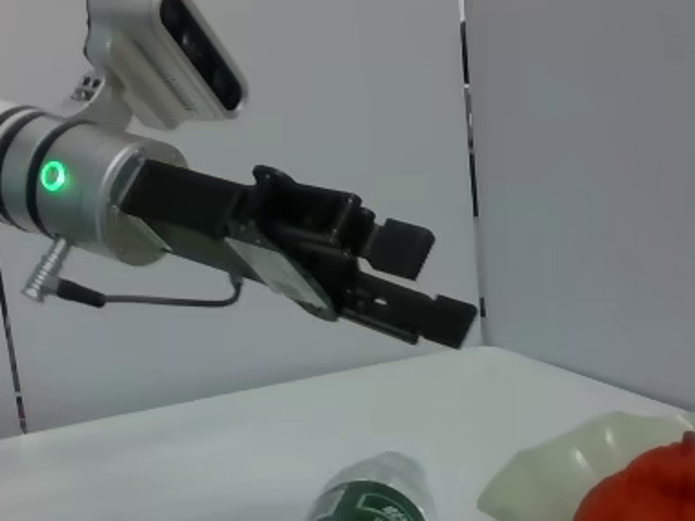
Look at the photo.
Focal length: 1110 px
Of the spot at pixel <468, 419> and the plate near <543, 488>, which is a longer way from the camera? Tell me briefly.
The spot at pixel <468, 419>, it's more distant.
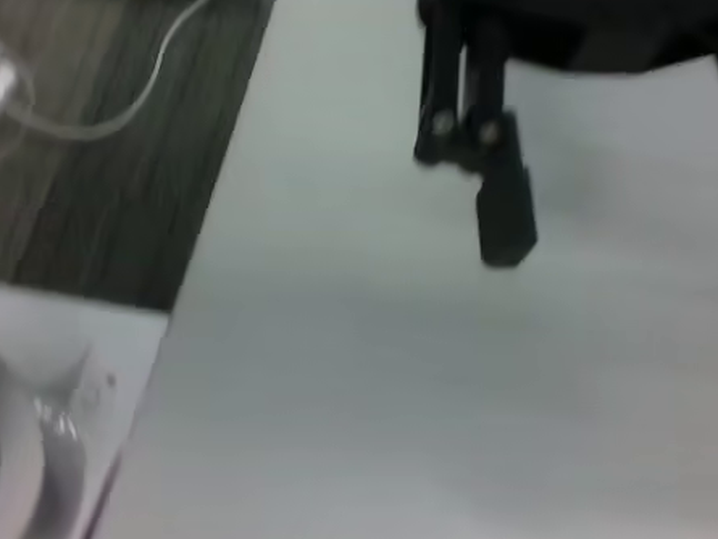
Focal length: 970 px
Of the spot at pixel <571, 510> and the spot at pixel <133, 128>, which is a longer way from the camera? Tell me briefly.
The spot at pixel <133, 128>, it's more distant.
